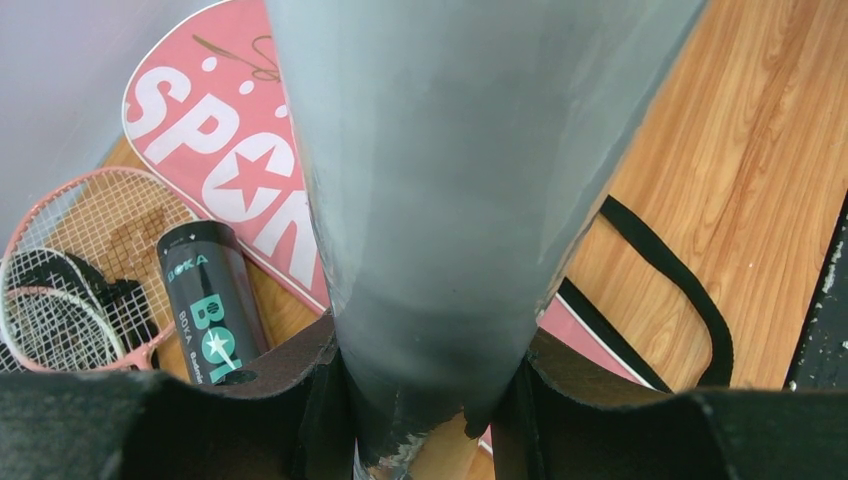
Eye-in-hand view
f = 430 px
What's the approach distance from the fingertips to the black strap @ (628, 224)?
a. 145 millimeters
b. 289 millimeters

a

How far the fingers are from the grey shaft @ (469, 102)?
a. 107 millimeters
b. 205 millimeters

a

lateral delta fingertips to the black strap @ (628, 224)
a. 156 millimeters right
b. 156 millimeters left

a

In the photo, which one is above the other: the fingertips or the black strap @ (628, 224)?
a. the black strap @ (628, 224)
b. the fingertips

a

